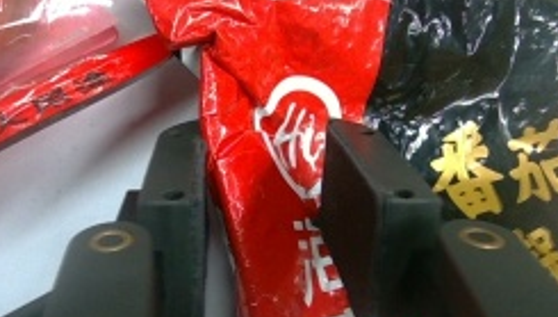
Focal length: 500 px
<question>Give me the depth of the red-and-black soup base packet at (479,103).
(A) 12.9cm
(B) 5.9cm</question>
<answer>A</answer>
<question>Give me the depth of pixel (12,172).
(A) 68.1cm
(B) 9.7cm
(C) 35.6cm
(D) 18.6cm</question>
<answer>B</answer>
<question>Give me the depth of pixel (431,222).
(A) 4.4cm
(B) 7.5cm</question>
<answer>B</answer>
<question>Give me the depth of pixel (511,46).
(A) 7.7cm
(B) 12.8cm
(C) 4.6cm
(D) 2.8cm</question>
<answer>B</answer>
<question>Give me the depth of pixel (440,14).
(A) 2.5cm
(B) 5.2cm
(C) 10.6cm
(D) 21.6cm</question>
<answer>C</answer>
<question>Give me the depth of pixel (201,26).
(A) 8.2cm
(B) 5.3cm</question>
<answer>A</answer>
